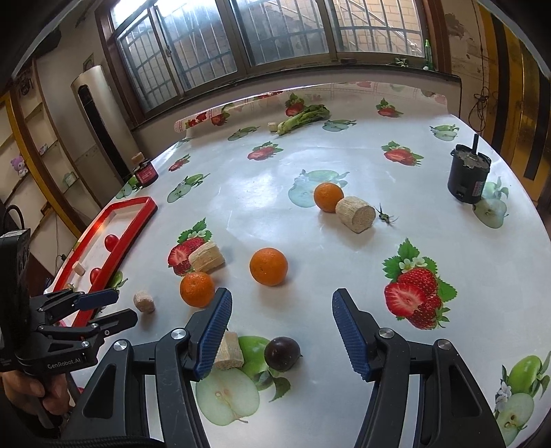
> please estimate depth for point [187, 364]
6.2 centimeters.
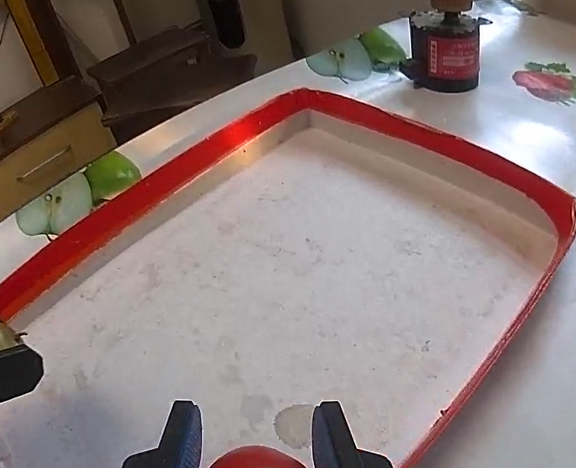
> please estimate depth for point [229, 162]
30.1 centimeters.
